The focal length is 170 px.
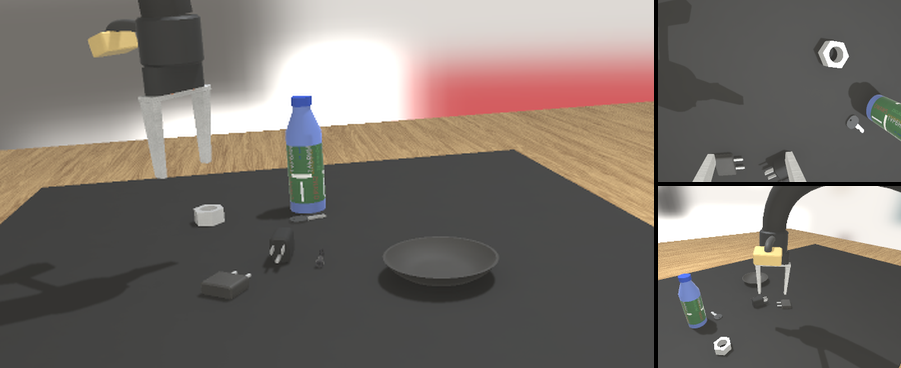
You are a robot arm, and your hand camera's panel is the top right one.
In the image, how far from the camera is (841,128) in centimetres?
29.5

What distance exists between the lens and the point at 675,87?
0.761 ft

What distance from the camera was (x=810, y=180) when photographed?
0.315 metres

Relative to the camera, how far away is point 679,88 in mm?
233

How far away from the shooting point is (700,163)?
26.9 cm

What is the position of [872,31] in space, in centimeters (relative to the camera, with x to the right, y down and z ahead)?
(16.8, -10.6, 26.1)

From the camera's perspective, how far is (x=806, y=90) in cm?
26.7

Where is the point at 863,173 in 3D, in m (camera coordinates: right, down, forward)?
(0.207, 0.191, 0.339)

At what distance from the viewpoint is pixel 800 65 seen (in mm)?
256

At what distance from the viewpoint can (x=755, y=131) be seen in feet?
0.884

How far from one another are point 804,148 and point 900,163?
31.8 centimetres

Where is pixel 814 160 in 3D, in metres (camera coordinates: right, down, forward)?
(0.069, 0.132, 0.303)

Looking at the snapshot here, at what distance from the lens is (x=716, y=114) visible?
0.829 ft
